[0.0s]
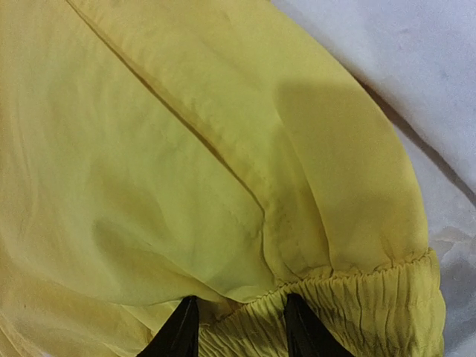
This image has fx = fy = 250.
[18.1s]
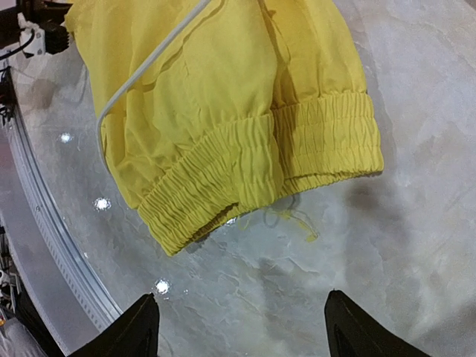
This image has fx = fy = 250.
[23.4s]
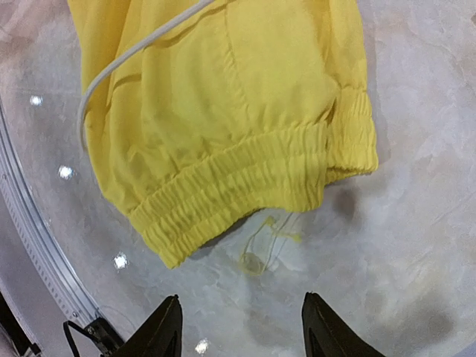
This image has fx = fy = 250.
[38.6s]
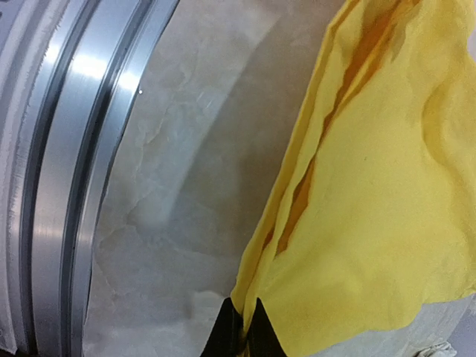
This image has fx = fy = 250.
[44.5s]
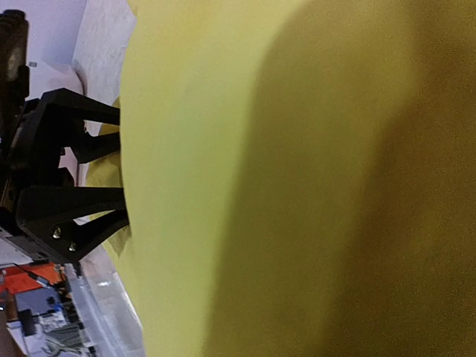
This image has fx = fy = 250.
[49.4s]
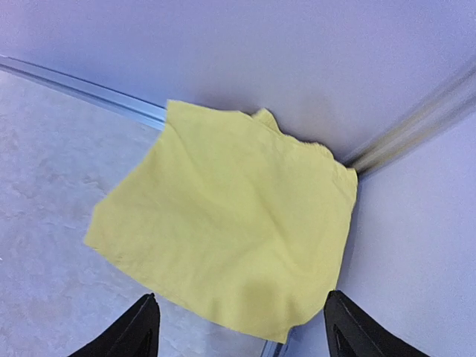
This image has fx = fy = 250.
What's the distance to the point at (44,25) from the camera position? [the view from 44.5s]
41.6 cm.
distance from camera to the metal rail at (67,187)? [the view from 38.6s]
11.3 cm.
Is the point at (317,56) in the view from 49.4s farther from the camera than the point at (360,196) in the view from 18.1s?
Yep.
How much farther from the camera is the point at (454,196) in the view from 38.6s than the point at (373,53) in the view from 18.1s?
4.7 cm.
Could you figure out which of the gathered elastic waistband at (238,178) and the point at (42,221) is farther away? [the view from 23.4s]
The point at (42,221).
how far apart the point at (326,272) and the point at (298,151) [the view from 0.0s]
4.5 cm.
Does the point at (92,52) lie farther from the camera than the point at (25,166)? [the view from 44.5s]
Yep.
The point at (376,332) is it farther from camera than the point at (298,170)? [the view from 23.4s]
Yep.
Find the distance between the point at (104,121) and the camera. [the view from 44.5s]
15.6 cm.
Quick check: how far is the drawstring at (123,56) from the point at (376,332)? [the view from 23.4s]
29.0 cm.
